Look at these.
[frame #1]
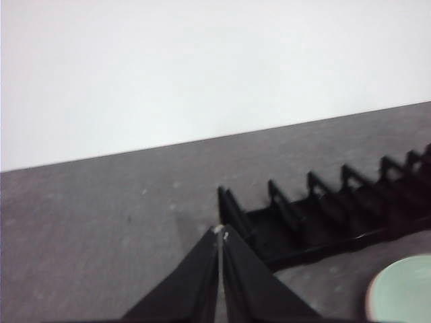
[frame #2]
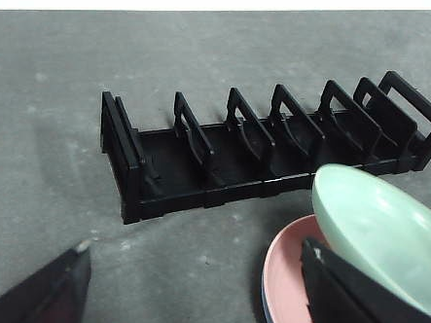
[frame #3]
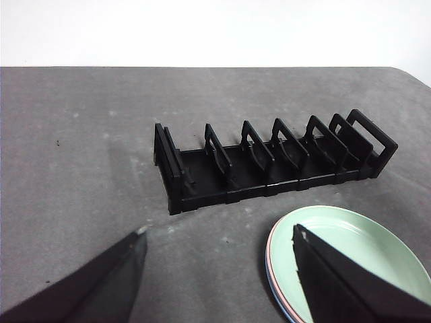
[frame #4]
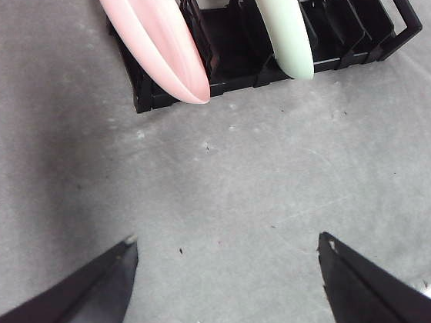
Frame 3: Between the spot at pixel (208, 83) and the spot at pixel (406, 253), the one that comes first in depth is the spot at pixel (406, 253).
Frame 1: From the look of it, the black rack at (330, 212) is 479 millimeters from the camera.
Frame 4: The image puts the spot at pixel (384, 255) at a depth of 433 millimeters.
